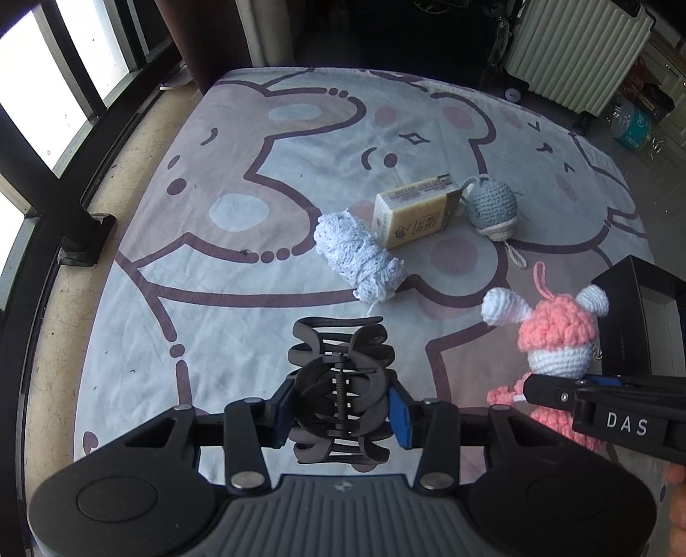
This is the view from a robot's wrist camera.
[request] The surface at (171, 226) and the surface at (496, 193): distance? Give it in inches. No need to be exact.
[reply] About 13 in apart.
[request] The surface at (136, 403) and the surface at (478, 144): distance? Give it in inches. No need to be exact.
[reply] About 19 in apart.
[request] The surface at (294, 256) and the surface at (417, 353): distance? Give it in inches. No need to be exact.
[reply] About 5 in apart.
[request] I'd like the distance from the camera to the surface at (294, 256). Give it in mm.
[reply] Roughly 279 mm.
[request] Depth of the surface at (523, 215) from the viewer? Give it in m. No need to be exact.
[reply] Around 0.31 m.
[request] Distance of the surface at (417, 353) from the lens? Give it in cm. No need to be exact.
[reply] Close to 25 cm.
